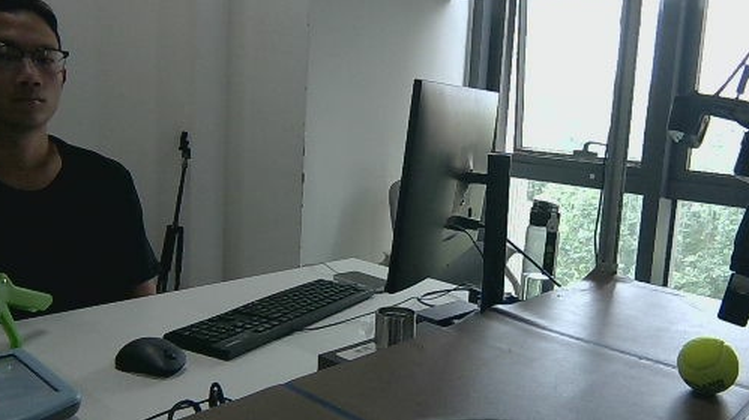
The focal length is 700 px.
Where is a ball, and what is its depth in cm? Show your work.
Position in the image: (709, 365)
Endpoints: (695, 339), (721, 390)
Size in the image = sqrt((721 - 695)^2 + (390 - 339)^2) = 57 px
Actual size ≈ 6.2 cm
Depth = focal length * actual size / size in the image = 700 * 6.2 / 57 = 76.1 cm
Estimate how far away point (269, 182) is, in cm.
251.1
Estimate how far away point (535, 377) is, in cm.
83.5
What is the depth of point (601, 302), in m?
1.19
